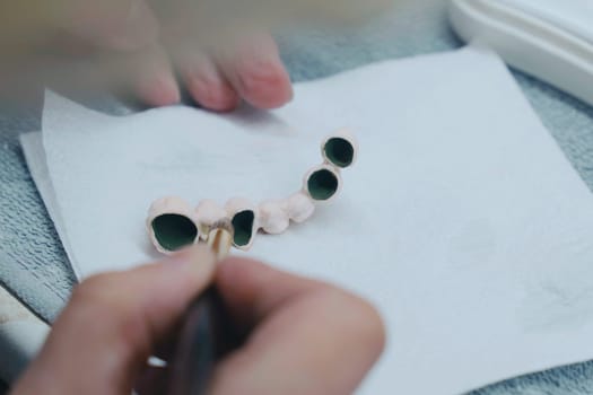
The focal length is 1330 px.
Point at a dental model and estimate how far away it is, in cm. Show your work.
Pixel: (246, 213)
Endpoints: (151, 240), (355, 161)
Span in the image = sqrt((355 - 151)^2 + (240 - 161)^2) = 219 px
Physical span ≈ 5.2 cm
Depth = focal length * physical span / span in the image = 1330 * 5.2 / 219 = 31.6 cm
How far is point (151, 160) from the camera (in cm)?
33.4
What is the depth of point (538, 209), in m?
0.33
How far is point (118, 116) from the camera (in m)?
0.34
